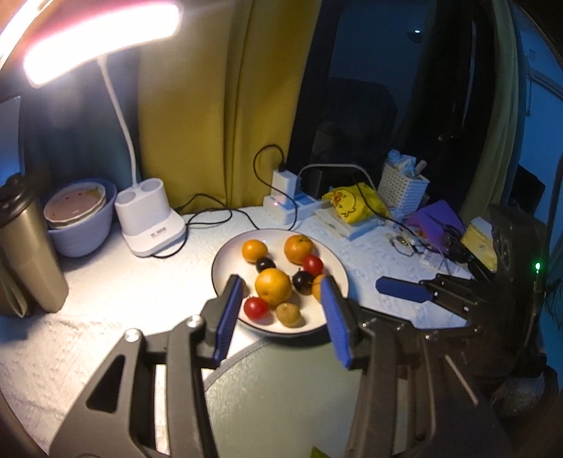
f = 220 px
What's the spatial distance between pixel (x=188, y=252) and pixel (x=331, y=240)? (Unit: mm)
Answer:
248 mm
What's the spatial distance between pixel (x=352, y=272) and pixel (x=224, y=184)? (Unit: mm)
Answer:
275 mm
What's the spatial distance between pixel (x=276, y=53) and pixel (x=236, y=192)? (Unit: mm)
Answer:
267 mm
